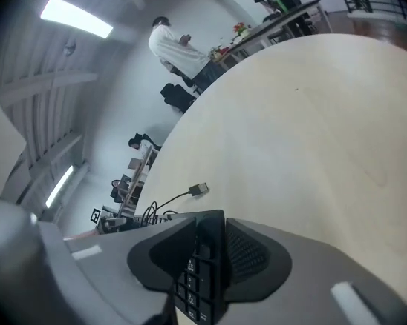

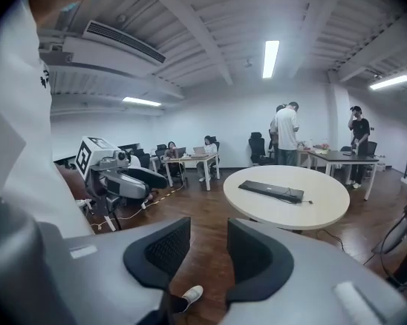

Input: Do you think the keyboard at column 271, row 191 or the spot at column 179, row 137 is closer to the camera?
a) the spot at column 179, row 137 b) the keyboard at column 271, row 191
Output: b) the keyboard at column 271, row 191
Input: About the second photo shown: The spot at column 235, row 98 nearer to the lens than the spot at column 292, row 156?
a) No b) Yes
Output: a) No
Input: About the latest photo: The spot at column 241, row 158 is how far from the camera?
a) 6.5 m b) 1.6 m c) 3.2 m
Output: c) 3.2 m
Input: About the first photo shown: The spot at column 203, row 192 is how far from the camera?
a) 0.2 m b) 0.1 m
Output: a) 0.2 m
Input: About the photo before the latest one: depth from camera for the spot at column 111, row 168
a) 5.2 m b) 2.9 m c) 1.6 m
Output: b) 2.9 m
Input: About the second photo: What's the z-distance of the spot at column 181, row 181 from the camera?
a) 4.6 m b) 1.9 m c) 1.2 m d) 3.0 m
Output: d) 3.0 m
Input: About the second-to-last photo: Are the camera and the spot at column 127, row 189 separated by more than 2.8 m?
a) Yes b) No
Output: b) No
